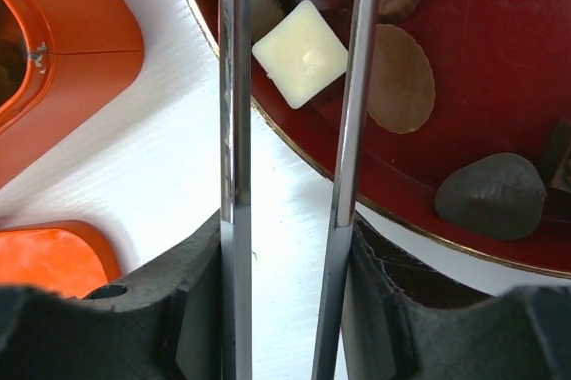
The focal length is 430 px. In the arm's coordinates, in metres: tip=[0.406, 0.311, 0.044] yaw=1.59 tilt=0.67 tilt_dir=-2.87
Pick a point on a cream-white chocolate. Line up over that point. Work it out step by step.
Cream-white chocolate: at (300, 53)
Spot straight below the gripper: (302, 181)
Offset right in the picture ~ 0.003 m
Offset up in the picture ~ 0.052 m
Picture right, in the arm's axes = (cos(yaw), sin(yaw)) = (cos(1.59), sin(1.59)) = (-0.019, 1.000)
Picture up, in the arm's axes = (-sin(yaw), cos(yaw)) = (-1.000, -0.019)
Move = offset right * picture right + offset up * picture up = 0.003 * (-0.019, 1.000) + 0.052 * (-1.000, -0.019) = (-0.052, 0.002) m
New position = tip + move = (0.406, 0.311) + (-0.052, 0.002) = (0.354, 0.313) m
Length of the move = sqrt((-0.052)**2 + 0.002**2) = 0.052 m
Lined up before moving (within 0.02 m)? 0.052 >= 0.02, so no
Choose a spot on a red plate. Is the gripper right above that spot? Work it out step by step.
Red plate: at (562, 24)
Spot straight below the gripper: (302, 181)
Offset right in the picture ~ 0.088 m
Offset up in the picture ~ 0.061 m
Picture right, in the arm's axes = (cos(yaw), sin(yaw)) = (cos(1.59), sin(1.59)) = (-0.019, 1.000)
Picture up, in the arm's axes = (-sin(yaw), cos(yaw)) = (-1.000, -0.019)
Move = offset right * picture right + offset up * picture up = 0.088 * (-0.019, 1.000) + 0.061 * (-1.000, -0.019) = (-0.063, 0.087) m
New position = tip + move = (0.406, 0.311) + (-0.063, 0.087) = (0.343, 0.398) m
Length of the move = sqrt((-0.063)**2 + 0.087**2) = 0.107 m
Lined up (within 0.02 m)? 0.107 >= 0.02, so no
